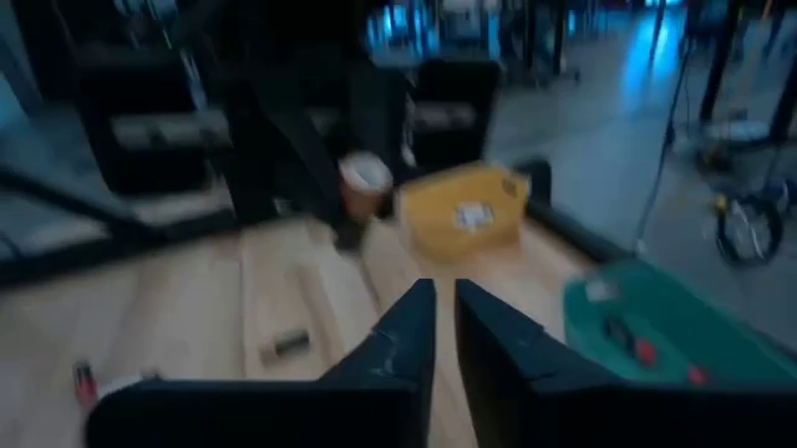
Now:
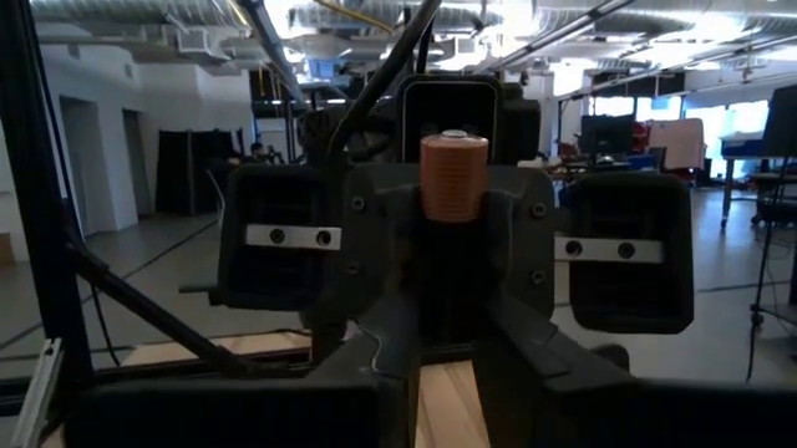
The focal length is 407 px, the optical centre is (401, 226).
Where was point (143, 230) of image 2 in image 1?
[36, 124]
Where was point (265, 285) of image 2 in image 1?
moved
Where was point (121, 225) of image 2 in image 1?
[4, 121]
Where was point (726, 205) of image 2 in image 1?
[656, 33]
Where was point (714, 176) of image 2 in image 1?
[649, 2]
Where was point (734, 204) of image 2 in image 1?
[664, 29]
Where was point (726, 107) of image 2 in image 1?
out of view
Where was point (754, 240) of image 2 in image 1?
[676, 64]
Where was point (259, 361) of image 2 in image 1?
[180, 227]
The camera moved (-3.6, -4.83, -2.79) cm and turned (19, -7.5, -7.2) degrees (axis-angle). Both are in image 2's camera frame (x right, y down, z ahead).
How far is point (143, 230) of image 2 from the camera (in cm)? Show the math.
Match in image 1: (36, 124)
Lens distortion: small
Without the rotation = (36, 124) rotated by (-19, 7.5, 7.2) degrees = (139, 228)
Shift in x = 139 - 143 = -4 px, too small to triangulate
Estimated depth ≈ 537.1 cm
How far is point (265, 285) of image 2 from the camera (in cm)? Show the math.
Match in image 1: it moved, so can't triangulate
Estimated depth ≈ 17.9 cm
